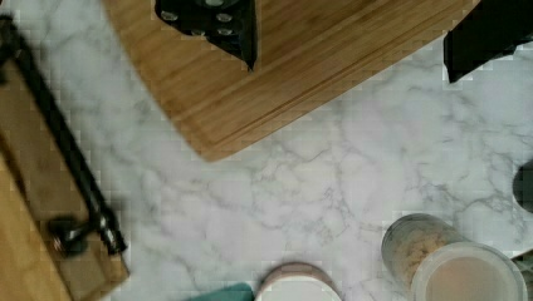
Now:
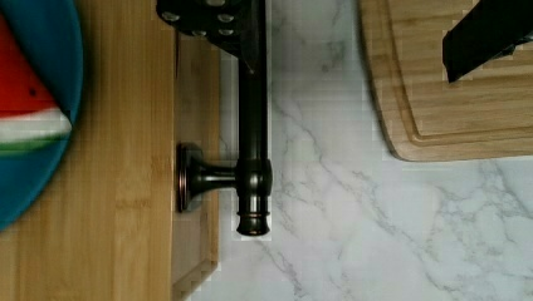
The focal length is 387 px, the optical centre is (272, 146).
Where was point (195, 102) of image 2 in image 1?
[56, 187]
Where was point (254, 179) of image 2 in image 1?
[103, 221]
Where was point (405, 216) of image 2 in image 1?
[233, 194]
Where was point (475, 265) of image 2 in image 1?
[287, 205]
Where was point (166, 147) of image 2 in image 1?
[33, 229]
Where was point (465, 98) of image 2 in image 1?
[231, 106]
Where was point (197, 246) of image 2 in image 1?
[99, 273]
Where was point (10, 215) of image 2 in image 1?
out of view
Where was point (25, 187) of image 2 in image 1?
out of view
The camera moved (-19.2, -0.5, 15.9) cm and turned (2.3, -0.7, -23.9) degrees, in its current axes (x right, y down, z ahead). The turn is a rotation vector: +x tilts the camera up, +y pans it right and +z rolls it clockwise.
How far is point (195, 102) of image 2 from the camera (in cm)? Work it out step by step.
Same point in image 1: (56, 187)
Lens distortion: small
Without the rotation = (56, 187) rotated by (-2.3, 0.7, 23.9) degrees = (61, 112)
Disparity in x = 61 - 195 = -134 px
Pixels from centre = 61 - 272 = -211 px
Depth = (focal length × move right - pixels from centre × move ahead) / disparity = (387 × (-19.2) - (-211) × 15.9) / (-134) = (-7430.4 - (-3354.9)) / (-134) = -4075.5 / (-134) = 30.4 cm
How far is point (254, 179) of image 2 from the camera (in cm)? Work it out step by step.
Same point in image 1: (103, 221)
Lens distortion: small
Without the rotation = (103, 221) rotated by (-2.3, 0.7, 23.9) degrees = (89, 162)
Disparity in x = 89 - 254 = -165 px
Pixels from centre = 89 - 272 = -183 px
Depth = (focal length × move right - pixels from centre × move ahead) / disparity = (387 × (-19.2) - (-183) × 15.9) / (-165) = (-7430.4 - (-2909.7)) / (-165) = -4520.7 / (-165) = 27.4 cm
